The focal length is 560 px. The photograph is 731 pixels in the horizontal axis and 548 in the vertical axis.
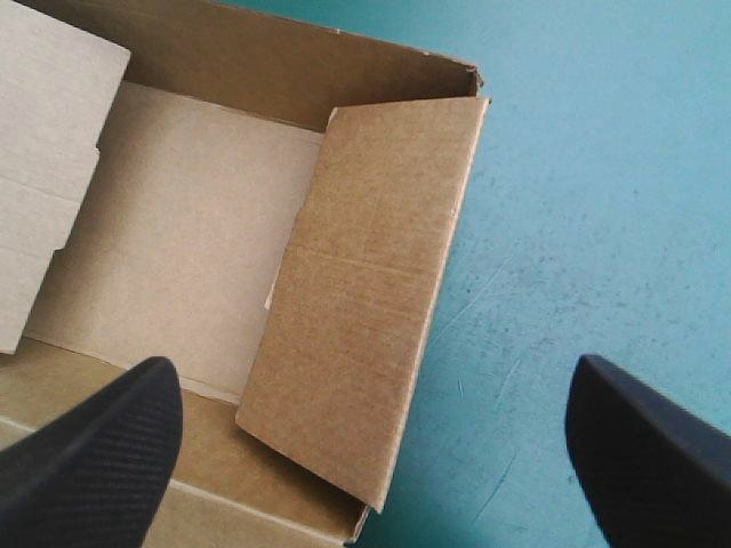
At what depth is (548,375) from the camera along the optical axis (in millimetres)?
323

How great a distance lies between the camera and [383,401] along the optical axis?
231mm

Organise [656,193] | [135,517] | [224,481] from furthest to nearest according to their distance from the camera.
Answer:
[656,193] → [224,481] → [135,517]

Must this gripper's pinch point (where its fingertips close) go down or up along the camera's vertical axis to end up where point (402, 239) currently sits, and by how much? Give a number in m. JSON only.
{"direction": "up", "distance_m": 0.036}

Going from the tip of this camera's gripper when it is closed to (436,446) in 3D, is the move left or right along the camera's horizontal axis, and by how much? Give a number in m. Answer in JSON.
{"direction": "right", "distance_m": 0.039}

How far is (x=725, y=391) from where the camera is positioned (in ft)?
1.028

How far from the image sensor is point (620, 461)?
0.100m

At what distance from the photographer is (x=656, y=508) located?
0.291 feet

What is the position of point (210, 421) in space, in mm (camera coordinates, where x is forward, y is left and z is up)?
(297, 80, -91)

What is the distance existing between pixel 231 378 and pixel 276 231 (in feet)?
0.304

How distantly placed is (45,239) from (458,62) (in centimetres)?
21.0

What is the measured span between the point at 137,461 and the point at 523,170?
0.298m

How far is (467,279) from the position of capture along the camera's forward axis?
33.8cm

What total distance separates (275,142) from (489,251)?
153 millimetres

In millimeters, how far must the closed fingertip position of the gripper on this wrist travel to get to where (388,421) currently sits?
111

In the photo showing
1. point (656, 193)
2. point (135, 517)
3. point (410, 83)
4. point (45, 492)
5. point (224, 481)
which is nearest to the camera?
point (45, 492)

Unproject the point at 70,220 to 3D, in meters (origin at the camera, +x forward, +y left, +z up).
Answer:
(0.276, 0.143, 0.013)

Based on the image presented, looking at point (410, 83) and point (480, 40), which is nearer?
point (410, 83)

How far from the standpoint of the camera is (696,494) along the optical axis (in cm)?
7.8

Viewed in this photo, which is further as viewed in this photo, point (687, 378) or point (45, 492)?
point (687, 378)

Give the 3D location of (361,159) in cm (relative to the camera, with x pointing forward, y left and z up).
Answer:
(28.8, 0.2, 4.5)

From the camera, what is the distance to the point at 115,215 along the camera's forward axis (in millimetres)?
362

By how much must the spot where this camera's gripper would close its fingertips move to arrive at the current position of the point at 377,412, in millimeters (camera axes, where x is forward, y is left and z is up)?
(109, -4, -35)

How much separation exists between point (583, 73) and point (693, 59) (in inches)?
2.70

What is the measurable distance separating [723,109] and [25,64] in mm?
388

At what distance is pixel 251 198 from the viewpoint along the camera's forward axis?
359mm

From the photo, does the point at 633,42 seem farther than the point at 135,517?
Yes
